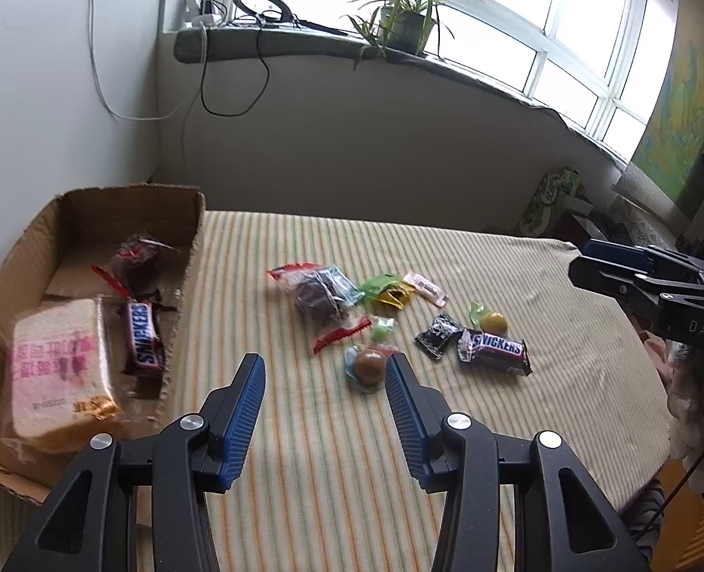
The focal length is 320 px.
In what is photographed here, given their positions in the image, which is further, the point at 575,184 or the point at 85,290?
the point at 575,184

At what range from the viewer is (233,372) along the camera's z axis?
0.686 feet

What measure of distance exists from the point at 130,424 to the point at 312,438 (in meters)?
0.12

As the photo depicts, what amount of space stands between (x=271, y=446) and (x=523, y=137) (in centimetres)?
93.3

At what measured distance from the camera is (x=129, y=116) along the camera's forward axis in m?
0.40

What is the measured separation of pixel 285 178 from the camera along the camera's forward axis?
70.7 centimetres

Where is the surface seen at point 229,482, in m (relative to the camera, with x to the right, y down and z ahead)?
(-0.030, 0.051, 0.066)

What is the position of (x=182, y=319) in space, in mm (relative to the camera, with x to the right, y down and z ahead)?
(-103, 21, 175)

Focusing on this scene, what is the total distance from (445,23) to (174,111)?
128.5 cm

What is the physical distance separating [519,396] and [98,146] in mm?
606

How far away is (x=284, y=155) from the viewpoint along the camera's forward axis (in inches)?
26.14

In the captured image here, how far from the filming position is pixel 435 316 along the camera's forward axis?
298 millimetres

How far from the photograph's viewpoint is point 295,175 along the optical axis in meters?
0.71

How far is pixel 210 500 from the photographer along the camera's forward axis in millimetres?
143

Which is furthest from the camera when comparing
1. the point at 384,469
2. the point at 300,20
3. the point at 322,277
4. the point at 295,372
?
the point at 300,20

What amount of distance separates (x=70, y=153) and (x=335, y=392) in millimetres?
411

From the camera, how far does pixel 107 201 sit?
0.746ft

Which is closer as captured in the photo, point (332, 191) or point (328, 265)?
point (328, 265)

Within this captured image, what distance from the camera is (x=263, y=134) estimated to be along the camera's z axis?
0.62 metres

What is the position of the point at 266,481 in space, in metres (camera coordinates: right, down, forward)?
(-0.050, 0.120, 0.163)

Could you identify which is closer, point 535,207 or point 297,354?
point 297,354

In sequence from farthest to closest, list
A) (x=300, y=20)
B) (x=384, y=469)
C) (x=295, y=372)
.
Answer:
(x=300, y=20) → (x=295, y=372) → (x=384, y=469)

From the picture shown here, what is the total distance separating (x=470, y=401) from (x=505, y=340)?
7.1 centimetres
